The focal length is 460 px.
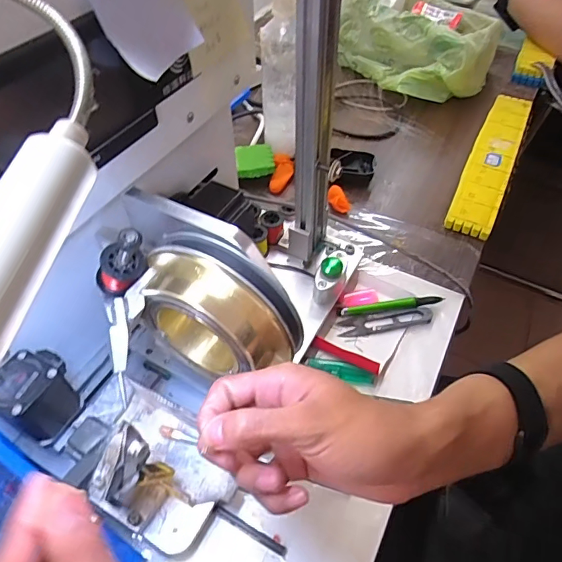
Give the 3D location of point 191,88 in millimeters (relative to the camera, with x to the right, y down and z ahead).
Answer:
(-69, -150, 355)

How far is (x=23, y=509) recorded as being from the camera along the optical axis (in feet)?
0.629

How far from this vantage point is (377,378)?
0.447 m

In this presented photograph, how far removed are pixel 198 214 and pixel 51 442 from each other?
8.49 inches

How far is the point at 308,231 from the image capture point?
19.30 inches

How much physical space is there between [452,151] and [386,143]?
0.099 meters

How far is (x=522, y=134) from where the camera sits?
2.171 feet

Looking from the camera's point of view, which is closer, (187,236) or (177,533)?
(187,236)

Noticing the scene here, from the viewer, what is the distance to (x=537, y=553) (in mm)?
413

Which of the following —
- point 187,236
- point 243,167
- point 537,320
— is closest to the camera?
point 187,236

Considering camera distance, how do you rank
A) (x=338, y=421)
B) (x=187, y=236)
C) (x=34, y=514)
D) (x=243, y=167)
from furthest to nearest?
(x=243, y=167), (x=187, y=236), (x=338, y=421), (x=34, y=514)

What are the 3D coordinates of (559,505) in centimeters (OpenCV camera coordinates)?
(25.1, 20.2, 41.6)

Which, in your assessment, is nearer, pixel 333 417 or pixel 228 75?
pixel 333 417

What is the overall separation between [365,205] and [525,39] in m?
0.517

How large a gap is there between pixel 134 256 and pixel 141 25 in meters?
0.143

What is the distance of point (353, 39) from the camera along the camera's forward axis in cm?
74.4

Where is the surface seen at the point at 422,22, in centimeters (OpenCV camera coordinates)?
(21.4, -39.0, 67.5)

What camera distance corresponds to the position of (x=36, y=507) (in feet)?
0.630

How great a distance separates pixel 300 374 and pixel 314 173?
0.232m

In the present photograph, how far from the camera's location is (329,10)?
1.124 feet

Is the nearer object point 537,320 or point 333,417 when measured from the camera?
point 333,417

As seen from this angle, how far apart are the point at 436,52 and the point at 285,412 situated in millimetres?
644

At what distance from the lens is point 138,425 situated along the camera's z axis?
0.403 metres
